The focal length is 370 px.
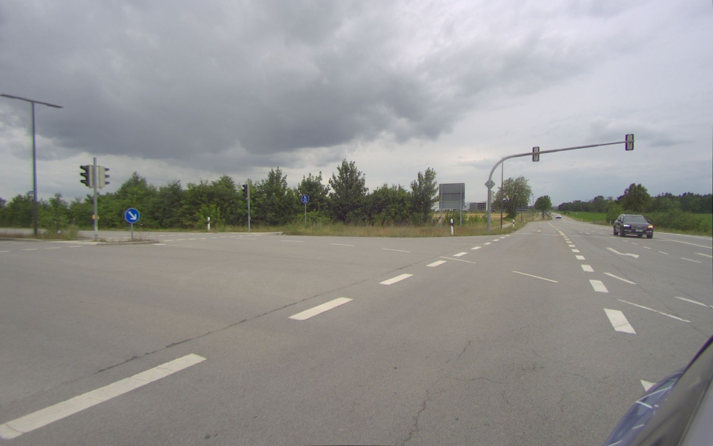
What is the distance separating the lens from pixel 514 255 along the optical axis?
42.3ft

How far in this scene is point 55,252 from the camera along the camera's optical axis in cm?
1154

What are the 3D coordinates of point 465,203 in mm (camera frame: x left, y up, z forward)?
(-9060, 1181, 29492)

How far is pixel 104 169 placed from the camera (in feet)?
55.0

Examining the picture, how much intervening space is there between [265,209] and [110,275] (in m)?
24.3

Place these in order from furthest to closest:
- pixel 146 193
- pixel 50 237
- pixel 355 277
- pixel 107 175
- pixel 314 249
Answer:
pixel 146 193 > pixel 50 237 > pixel 107 175 > pixel 314 249 > pixel 355 277

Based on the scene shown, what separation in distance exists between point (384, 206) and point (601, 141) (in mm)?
19456

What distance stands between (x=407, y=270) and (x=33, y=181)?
20.1m

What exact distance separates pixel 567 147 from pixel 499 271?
2095 cm

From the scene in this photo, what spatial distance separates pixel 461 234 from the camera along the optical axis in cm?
2391

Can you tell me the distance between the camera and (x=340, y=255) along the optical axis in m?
11.7

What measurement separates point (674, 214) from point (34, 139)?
70386 mm

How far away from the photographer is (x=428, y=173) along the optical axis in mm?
36853

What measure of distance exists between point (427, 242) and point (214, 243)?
9557 mm

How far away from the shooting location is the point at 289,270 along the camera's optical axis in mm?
8686

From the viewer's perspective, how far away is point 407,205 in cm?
3622

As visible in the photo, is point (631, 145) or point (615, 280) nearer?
point (615, 280)

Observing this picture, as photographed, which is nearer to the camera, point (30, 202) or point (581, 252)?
point (581, 252)

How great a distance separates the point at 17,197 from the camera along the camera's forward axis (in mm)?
42033

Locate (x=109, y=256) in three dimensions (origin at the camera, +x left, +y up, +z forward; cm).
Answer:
(704, -105, 1073)

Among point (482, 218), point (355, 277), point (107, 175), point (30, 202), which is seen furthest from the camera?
point (482, 218)

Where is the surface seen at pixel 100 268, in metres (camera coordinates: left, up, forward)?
(5.82, -1.11, 8.54)

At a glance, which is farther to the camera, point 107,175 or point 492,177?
point 492,177
